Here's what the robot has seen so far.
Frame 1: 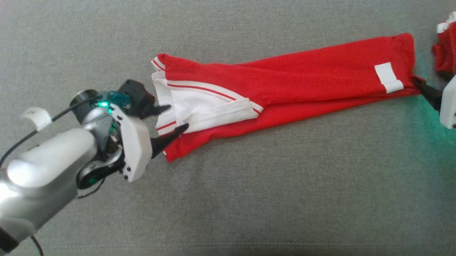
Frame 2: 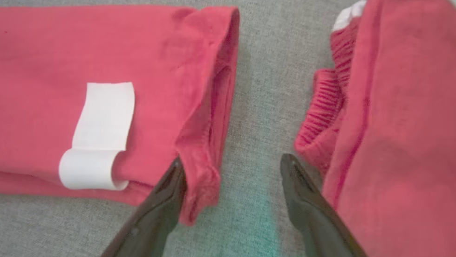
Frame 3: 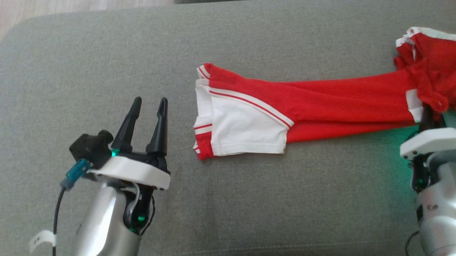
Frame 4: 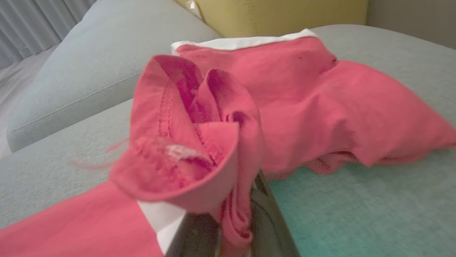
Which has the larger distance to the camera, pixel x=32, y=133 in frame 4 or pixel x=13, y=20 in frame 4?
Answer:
My answer is pixel x=13, y=20 in frame 4.
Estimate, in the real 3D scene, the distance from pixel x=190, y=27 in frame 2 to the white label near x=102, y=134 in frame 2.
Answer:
About 6.9 centimetres apart.
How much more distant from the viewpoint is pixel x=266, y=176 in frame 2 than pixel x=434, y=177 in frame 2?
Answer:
Close to 3.5 centimetres.
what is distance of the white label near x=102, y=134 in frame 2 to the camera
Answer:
Its depth is about 11.0 centimetres.
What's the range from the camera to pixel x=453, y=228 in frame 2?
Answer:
About 8.4 centimetres from the camera.
